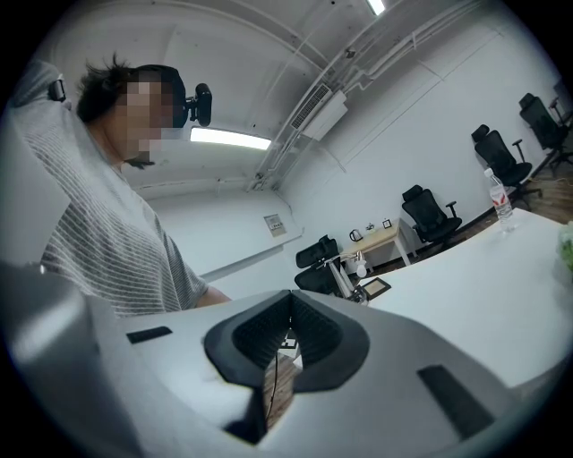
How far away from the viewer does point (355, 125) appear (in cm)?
209.3

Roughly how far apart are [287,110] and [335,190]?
74.00 inches

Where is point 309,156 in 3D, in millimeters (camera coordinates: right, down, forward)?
(460, -1579, 2963)

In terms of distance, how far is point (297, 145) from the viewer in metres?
2.982

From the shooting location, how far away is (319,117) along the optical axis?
1907 mm

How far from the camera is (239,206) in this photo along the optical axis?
3044 mm

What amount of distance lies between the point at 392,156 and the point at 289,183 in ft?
8.218

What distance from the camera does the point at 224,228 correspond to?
2.595m

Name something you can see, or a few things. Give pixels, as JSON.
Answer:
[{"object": "grey striped shirt", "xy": [99, 242]}]

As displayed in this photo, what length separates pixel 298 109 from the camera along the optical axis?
6.255 feet

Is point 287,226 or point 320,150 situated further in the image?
point 287,226

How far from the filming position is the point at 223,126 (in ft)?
6.000

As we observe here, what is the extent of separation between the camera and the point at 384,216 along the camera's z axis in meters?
2.149

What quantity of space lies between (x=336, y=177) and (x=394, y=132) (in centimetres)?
138.9

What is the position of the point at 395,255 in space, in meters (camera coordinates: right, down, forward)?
(2.005, 0.594, 2.155)

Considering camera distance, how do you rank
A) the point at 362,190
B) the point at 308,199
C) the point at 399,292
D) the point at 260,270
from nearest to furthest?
1. the point at 399,292
2. the point at 362,190
3. the point at 260,270
4. the point at 308,199

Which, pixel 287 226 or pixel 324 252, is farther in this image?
pixel 287 226

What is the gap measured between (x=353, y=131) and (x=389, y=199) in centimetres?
146.0
